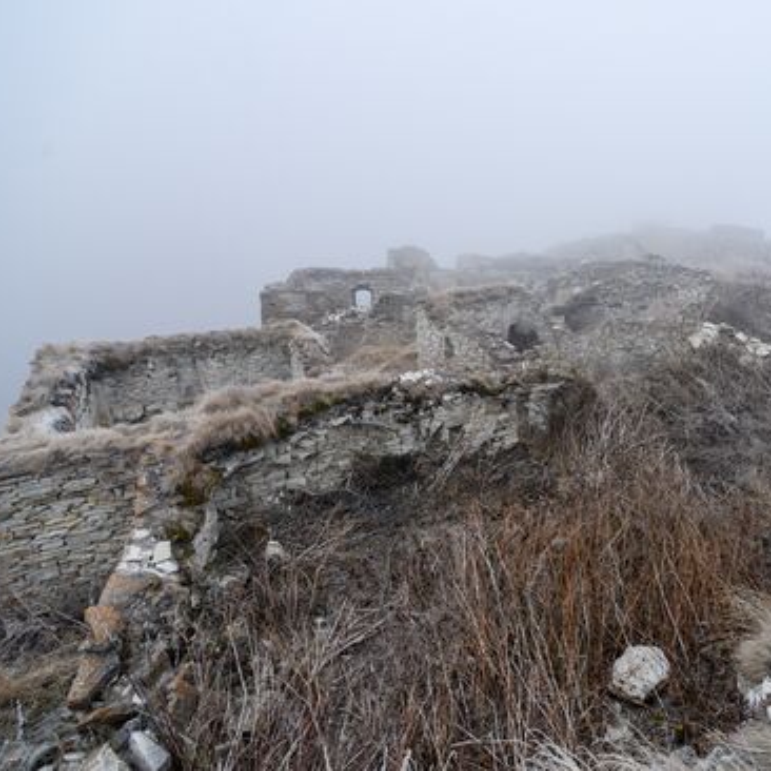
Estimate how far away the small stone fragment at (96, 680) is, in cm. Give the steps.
Edge pixels: (98, 653), (79, 708)
Real size ≈ 30.0 cm
Size in the image = √((98 - 79)² + (708 - 653)²) = 58 px
Focal length ≈ 510 px
Distance = focal length · real size / size in the image = 510 · 30.0 / 58 = 263.8 cm
